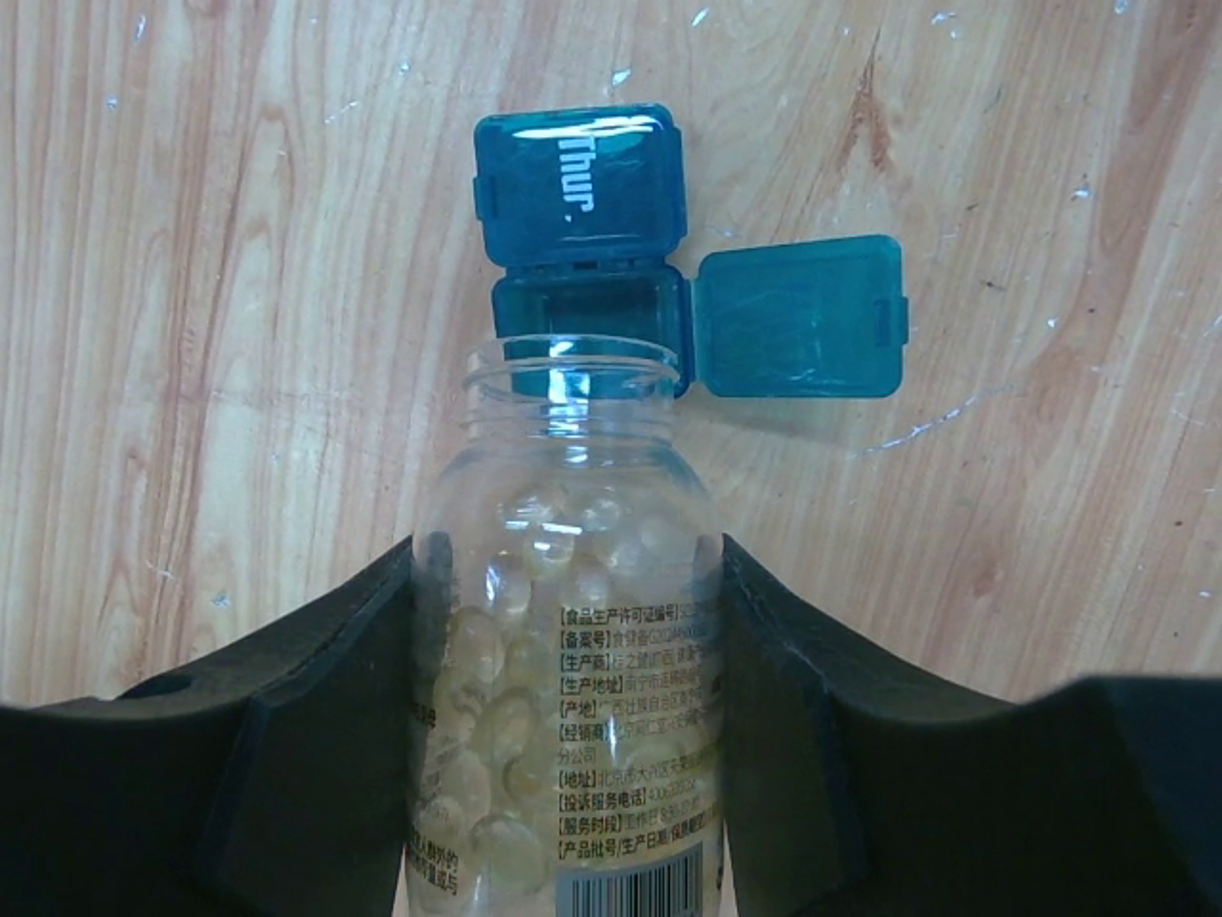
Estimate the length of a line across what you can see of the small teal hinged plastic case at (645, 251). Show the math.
Real size ≈ 7.5 cm
Edge pixels: (487, 251), (900, 251)
Apparent size = 900 - 487 = 413 px
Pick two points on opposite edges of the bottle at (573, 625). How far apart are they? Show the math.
Real size ≈ 4.6 cm
Edge pixels: (415, 625), (718, 625)
Apparent size = 718 - 415 = 303 px
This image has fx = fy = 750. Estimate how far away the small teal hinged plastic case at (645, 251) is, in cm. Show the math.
Distance from the camera = focal length × real size / apparent size = 750 × 7.5 / 413 = 13.6 cm
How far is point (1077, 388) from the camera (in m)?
0.176
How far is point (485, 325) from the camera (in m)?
0.170
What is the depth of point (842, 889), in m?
0.069
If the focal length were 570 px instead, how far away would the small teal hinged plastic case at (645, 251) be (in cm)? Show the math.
Distance from the camera = focal length × real size / apparent size = 570 × 7.5 / 413 = 10.4 cm
